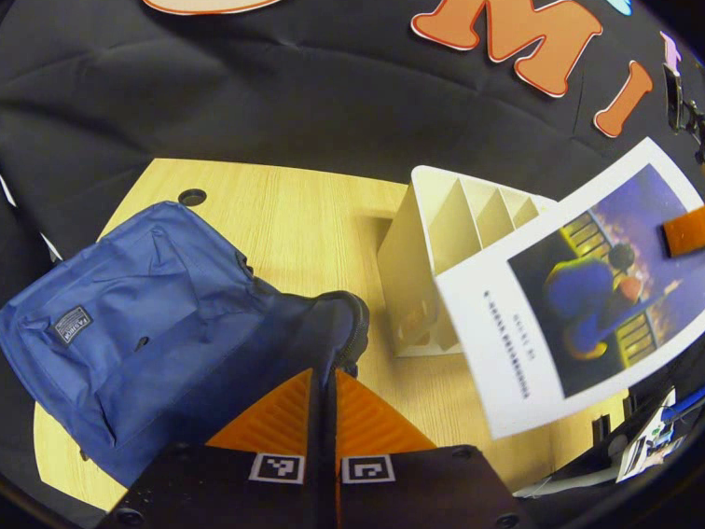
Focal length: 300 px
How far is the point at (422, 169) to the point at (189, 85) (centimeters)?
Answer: around 44.1 centimetres
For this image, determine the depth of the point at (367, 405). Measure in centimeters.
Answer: around 11.2 centimetres
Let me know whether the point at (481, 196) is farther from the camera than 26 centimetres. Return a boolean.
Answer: true
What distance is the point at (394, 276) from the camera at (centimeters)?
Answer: around 44.7 centimetres
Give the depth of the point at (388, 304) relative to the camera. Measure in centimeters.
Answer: around 45.8 centimetres
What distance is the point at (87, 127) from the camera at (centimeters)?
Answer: around 35.5 centimetres
